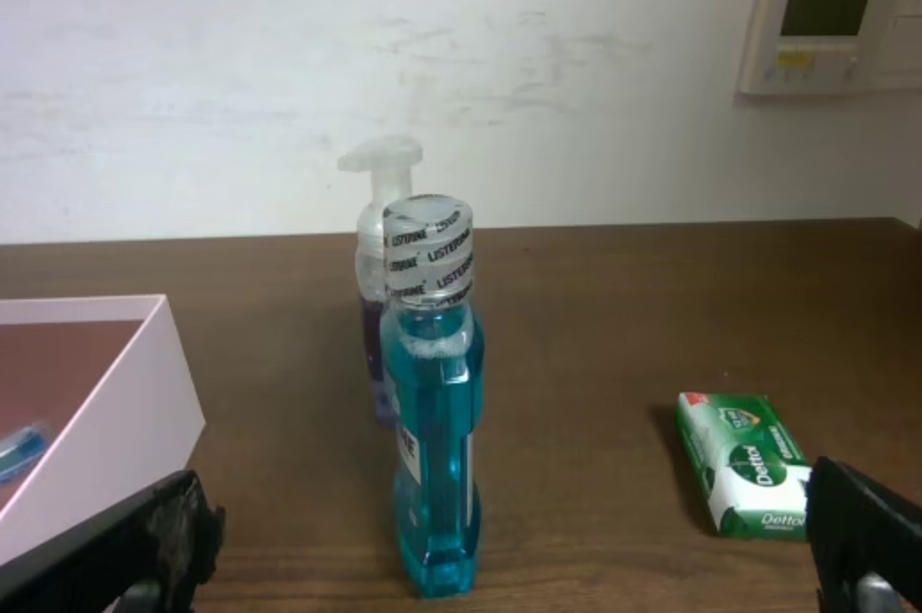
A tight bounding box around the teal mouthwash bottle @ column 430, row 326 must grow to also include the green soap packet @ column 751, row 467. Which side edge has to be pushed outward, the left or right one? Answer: right
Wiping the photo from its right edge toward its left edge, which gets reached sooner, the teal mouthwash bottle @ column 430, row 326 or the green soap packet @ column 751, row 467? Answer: the green soap packet
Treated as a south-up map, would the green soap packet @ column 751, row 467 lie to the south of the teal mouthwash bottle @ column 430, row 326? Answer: no
